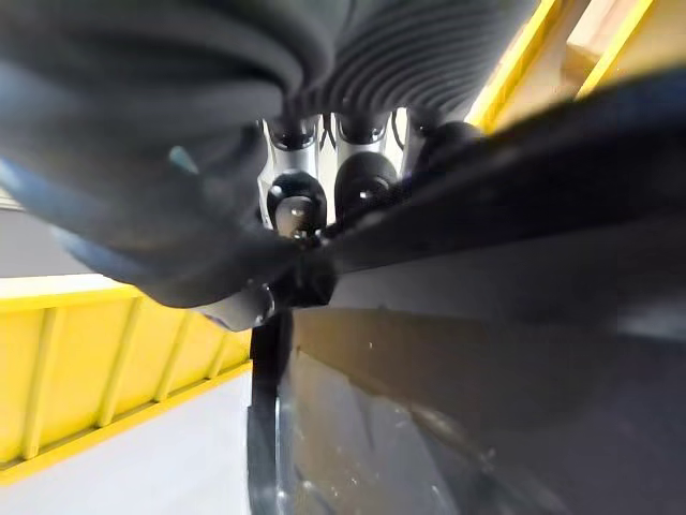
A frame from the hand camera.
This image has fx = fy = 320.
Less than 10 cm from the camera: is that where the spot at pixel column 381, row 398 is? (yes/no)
yes
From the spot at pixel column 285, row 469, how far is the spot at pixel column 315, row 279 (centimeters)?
6.4 cm
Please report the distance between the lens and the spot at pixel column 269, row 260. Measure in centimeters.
8.4 cm
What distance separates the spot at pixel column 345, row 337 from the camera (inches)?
3.0 in
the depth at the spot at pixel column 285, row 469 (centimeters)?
10.1 cm
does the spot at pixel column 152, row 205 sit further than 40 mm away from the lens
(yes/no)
yes
